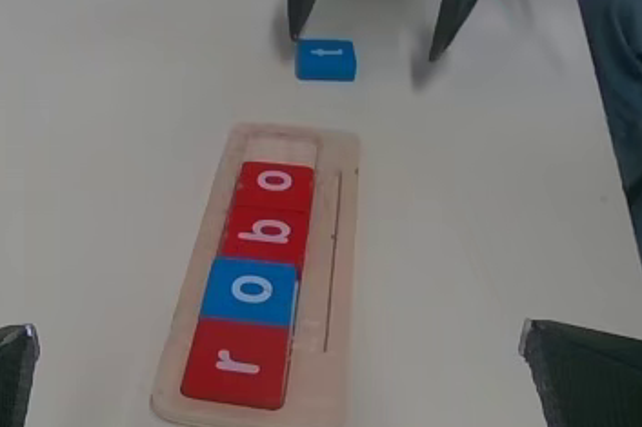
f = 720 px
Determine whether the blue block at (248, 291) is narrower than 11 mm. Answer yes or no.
No.
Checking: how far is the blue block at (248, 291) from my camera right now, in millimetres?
223 mm.
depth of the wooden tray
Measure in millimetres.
197 mm.
